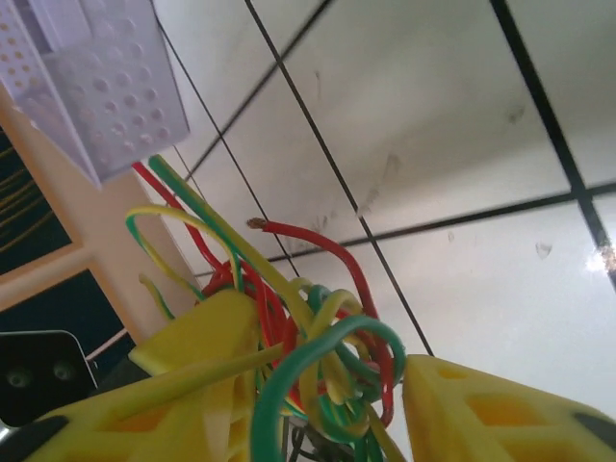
distance camera the surface at (x=526, y=269)
Measure in centimetres.

Approximately 13.8 cm

I'd like to know which is nearer the camera: the surface at (x=92, y=75) or the surface at (x=559, y=87).

The surface at (x=559, y=87)

the depth at the surface at (x=77, y=98) (centimetres)?

Approximately 23.6 cm

please estimate depth for the surface at (x=250, y=80)
Measure in centimetres.

Approximately 21.2 cm

How far into the scene is the surface at (x=393, y=376), counting from the camera (centimetres)?

Approximately 9.8 cm

How far from the camera would you say the surface at (x=432, y=445) is (centimetres)?

Approximately 7.3 cm

Please estimate how far the surface at (x=526, y=269) lies from the surface at (x=393, y=376). Measure in centimetres.

Approximately 7.4 cm

